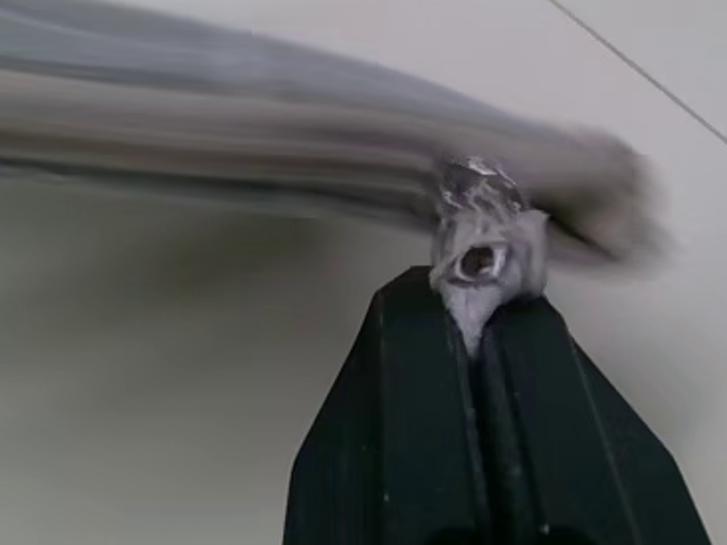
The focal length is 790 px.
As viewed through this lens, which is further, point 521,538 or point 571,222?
point 571,222

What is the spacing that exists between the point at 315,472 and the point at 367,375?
0.037 feet

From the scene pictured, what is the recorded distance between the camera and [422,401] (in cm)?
6.6

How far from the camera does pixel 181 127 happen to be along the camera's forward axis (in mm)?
87

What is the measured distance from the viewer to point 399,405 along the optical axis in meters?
0.066

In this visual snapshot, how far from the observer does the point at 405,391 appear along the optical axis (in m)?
0.067

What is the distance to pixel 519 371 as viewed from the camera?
0.226 ft

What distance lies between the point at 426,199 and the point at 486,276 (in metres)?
0.017

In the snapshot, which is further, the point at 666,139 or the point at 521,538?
the point at 666,139

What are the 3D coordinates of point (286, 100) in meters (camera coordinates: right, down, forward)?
(-0.009, -0.020, 0.090)

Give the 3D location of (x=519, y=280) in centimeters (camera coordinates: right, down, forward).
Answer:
(1.6, 0.1, 7.8)

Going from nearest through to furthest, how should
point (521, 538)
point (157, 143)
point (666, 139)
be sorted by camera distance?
point (521, 538), point (157, 143), point (666, 139)

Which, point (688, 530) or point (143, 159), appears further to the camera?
point (143, 159)

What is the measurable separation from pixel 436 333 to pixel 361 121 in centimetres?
2.9

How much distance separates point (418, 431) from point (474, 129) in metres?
0.042

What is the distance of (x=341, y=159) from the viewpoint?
0.090 meters

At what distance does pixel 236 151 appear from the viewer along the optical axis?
89mm

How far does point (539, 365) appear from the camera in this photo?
0.228 ft

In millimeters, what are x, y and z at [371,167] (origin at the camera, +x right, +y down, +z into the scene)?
(1, -12, 91)

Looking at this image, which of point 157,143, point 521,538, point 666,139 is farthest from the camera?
point 666,139

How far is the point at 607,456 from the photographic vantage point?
2.49 inches

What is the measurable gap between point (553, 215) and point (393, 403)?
0.136 ft
